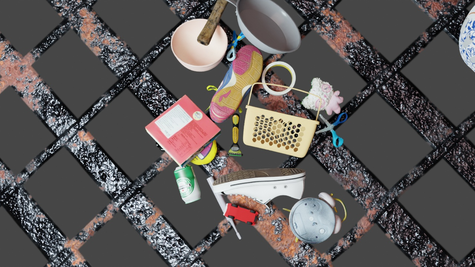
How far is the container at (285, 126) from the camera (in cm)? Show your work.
Opposite edges: (244, 117), (314, 134)
Actual size ≈ 18.6 cm
Size in pixels = sqrt((314 - 244)^2 + (134 - 117)^2) = 72 px
Focal length ≈ 340 px
Distance from the camera = focal length * actual size / size in pixels = 340 * 18.6 / 72 = 87.8 cm
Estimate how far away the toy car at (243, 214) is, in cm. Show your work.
Opposite edges: (225, 209), (257, 219)
Actual size ≈ 9.1 cm
Size in pixels = sqrt((257 - 225)^2 + (219 - 209)^2) = 34 px
Distance from the camera = focal length * actual size / size in pixels = 340 * 9.1 / 34 = 91.0 cm
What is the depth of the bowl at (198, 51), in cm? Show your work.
Opposite edges: (170, 45), (227, 45)
Actual size ≈ 15.6 cm
Size in pixels = 227 - 170 = 57 px
Distance from the camera = focal length * actual size / size in pixels = 340 * 15.6 / 57 = 93.1 cm
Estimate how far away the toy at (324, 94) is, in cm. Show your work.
Opposite edges: (306, 96), (339, 112)
Actual size ≈ 10.2 cm
Size in pixels = sqrt((339 - 306)^2 + (112 - 96)^2) = 37 px
Distance from the camera = focal length * actual size / size in pixels = 340 * 10.2 / 37 = 93.7 cm
